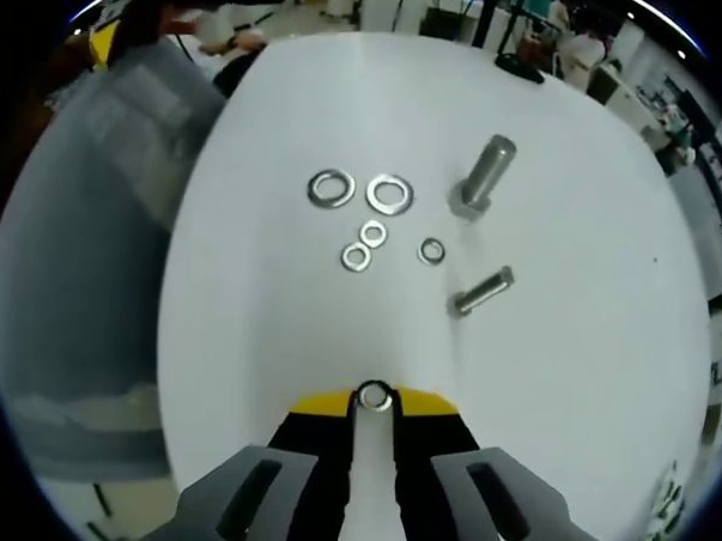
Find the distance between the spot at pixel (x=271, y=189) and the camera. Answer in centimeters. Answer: About 18.0 cm.
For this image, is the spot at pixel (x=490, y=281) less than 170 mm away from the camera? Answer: Yes.
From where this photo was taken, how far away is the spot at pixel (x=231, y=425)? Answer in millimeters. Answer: About 123 mm.
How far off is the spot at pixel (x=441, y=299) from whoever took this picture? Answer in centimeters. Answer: About 15.3 cm.
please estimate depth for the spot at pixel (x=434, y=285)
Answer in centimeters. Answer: About 15.6 cm.
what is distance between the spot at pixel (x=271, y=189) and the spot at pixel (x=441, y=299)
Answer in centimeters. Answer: About 14.6 cm.
